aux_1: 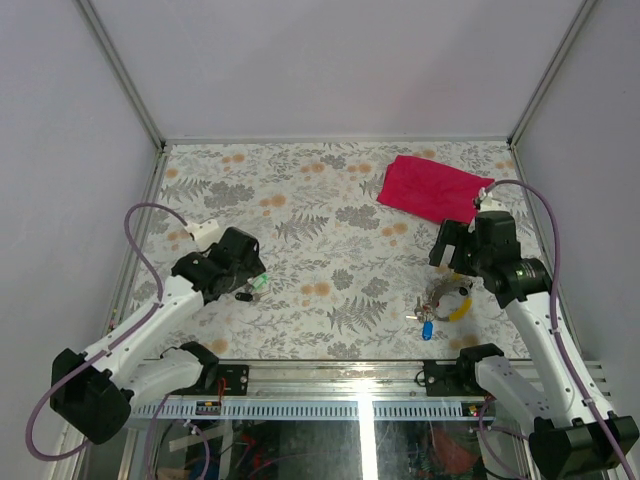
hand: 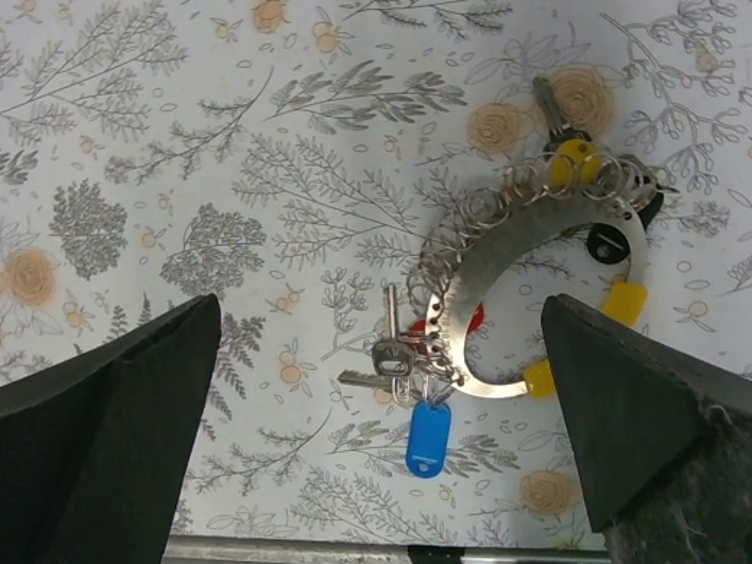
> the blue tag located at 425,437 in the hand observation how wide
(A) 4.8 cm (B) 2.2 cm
B
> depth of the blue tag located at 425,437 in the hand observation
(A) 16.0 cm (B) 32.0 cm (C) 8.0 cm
B
